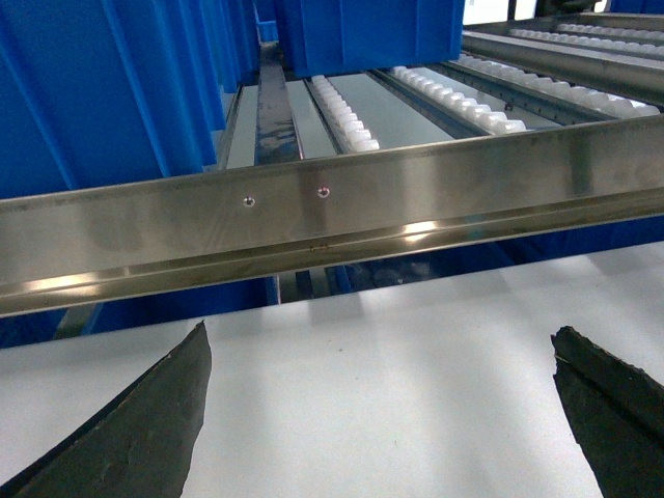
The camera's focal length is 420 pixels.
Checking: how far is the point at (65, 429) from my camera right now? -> 34.4 cm
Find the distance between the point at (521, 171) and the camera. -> 33.5 cm
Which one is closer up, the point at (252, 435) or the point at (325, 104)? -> the point at (252, 435)
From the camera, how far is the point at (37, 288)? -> 32.7 cm
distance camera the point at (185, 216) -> 30.5 cm
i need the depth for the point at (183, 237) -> 31.4 cm
